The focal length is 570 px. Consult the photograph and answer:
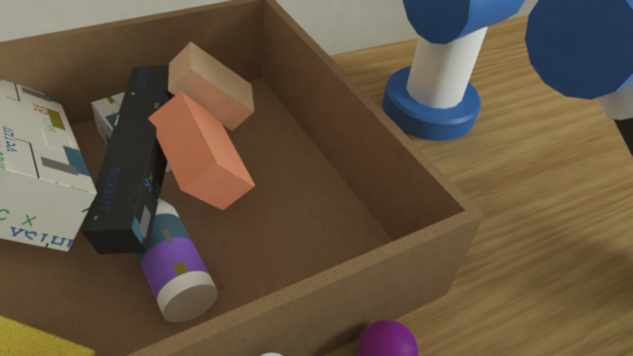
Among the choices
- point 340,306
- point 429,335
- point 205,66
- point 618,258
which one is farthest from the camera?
point 618,258

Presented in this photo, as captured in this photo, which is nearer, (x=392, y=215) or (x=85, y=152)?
(x=392, y=215)

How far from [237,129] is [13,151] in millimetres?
285

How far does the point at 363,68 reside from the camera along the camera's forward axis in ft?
2.697

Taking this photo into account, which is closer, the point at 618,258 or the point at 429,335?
the point at 429,335

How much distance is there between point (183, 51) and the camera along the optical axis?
57.0cm

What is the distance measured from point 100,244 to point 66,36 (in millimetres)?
245

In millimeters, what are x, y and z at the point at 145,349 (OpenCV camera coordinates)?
(-109, 110, 362)

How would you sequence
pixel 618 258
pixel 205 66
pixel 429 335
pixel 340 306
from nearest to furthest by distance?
1. pixel 340 306
2. pixel 429 335
3. pixel 205 66
4. pixel 618 258

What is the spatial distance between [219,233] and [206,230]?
0.53 inches

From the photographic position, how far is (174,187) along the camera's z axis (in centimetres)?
61.8

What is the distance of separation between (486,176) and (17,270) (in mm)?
518

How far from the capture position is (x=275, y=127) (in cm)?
70.5

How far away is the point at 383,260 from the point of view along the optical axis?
43.2cm

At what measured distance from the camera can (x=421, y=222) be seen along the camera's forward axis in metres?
0.540

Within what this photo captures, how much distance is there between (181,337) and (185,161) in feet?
0.609

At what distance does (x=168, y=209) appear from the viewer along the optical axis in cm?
53.8

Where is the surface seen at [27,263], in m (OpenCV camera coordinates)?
(-0.271, 0.081, 0.532)

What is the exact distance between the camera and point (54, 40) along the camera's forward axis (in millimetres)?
591

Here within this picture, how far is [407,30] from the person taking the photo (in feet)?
7.393

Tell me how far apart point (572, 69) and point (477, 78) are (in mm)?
383

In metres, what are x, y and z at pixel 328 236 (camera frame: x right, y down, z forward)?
(0.013, 0.061, 0.592)
